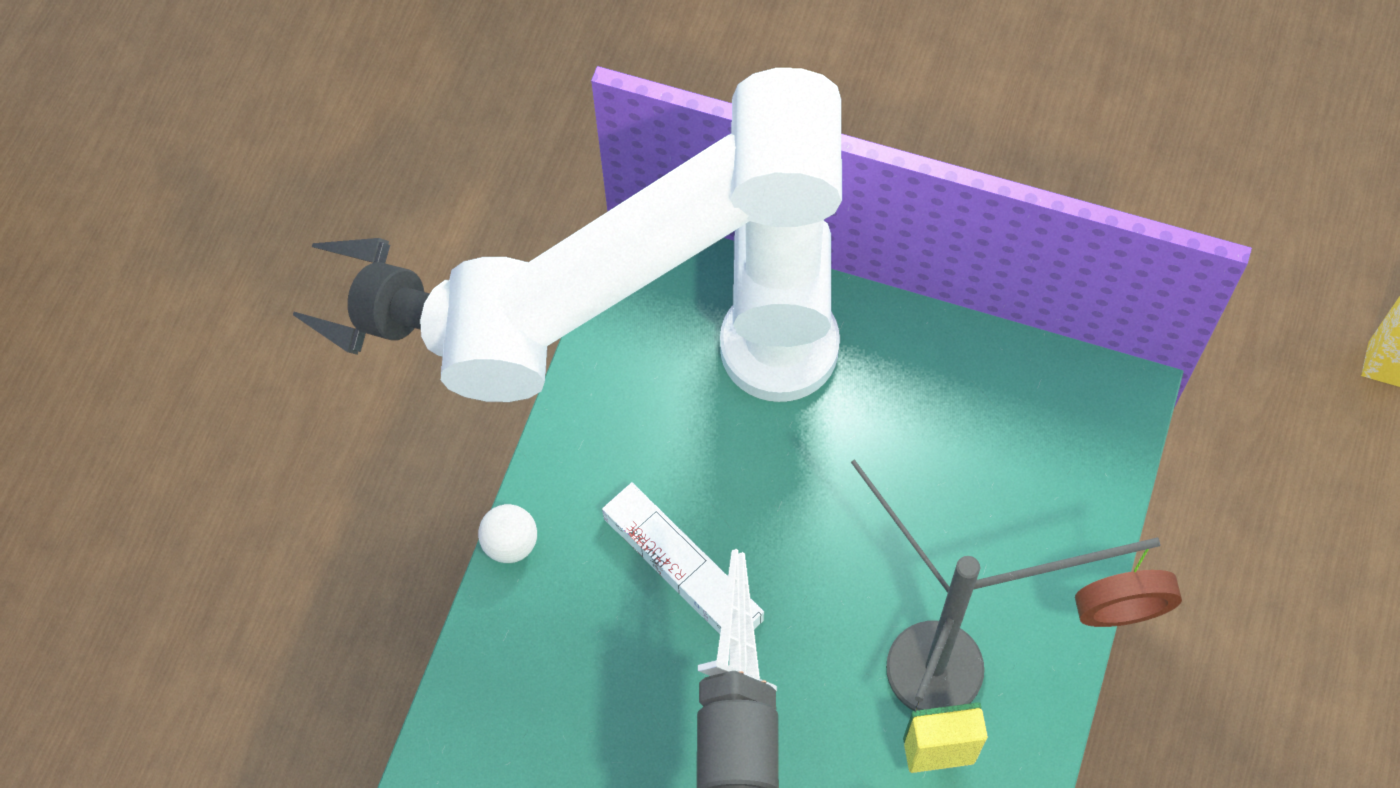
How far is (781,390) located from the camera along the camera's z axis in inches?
89.92

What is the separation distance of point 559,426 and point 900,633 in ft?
1.547

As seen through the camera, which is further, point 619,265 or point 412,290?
point 412,290

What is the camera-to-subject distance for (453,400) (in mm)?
3188

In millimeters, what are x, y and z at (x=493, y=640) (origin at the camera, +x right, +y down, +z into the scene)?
(-234, 279, 2198)

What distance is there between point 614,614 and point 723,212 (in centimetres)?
53.2

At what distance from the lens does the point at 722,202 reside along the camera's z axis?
191.3 centimetres

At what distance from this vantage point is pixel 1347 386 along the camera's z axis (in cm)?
317.0

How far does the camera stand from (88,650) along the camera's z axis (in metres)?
3.022

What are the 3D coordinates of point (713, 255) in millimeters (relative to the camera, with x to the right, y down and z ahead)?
(17, -171, 2397)

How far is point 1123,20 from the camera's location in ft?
11.391

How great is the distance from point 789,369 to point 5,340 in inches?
62.55

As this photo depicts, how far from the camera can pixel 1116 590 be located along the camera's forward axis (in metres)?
1.928

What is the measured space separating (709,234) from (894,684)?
1.859ft

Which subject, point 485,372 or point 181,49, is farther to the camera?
point 181,49

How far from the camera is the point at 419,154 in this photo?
133.18 inches

